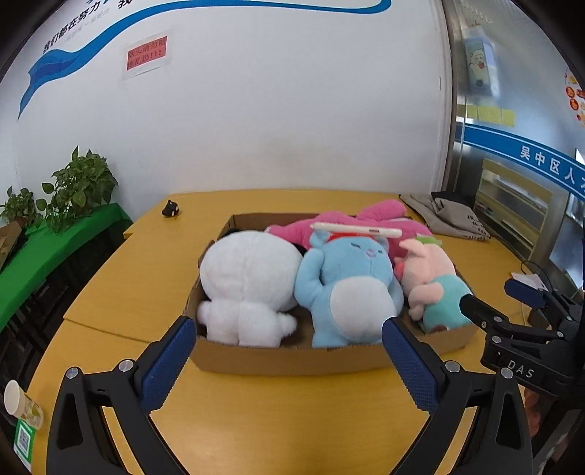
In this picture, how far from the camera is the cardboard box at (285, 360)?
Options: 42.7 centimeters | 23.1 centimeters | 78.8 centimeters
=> 23.1 centimeters
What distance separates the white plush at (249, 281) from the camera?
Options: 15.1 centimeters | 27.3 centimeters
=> 27.3 centimeters
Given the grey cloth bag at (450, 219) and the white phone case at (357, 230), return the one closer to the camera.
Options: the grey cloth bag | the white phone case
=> the white phone case
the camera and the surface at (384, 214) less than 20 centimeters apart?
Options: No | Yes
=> No
